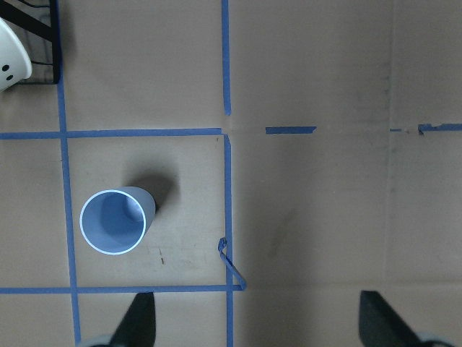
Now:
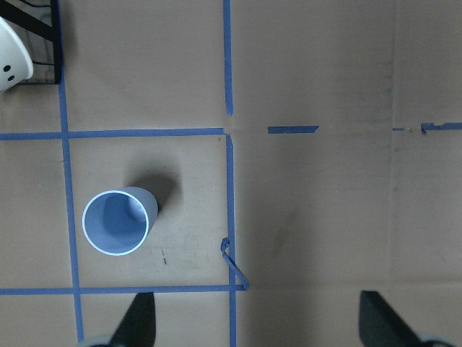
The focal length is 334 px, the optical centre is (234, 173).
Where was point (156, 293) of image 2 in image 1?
[154, 293]
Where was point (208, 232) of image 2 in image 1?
[206, 232]
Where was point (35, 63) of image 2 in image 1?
[34, 63]
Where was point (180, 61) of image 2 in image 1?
[178, 61]
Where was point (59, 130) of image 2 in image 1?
[58, 130]
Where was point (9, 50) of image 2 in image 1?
[8, 49]
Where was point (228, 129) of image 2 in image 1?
[226, 130]
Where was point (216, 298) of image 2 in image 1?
[213, 298]
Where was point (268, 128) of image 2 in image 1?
[266, 128]
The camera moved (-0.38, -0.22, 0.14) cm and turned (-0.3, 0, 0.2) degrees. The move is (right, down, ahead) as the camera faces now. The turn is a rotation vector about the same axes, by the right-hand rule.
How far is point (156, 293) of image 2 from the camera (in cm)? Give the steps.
In image 1: (154, 293)
Lens distortion: small
Corrected for the turn = (154, 293) rotated by (0.3, 0, -0.2) degrees = (155, 291)
Shift in y = 291 - 293 = -2 px, too small to triangulate
Estimated depth ≈ 51.4 cm
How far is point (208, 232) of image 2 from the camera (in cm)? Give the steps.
In image 1: (206, 232)
Lens distortion: small
Corrected for the turn = (206, 232) rotated by (0.3, 0, -0.2) degrees = (206, 230)
Shift in x = 206 - 208 = -2 px, too small to triangulate
Estimated depth ≈ 50.2 cm
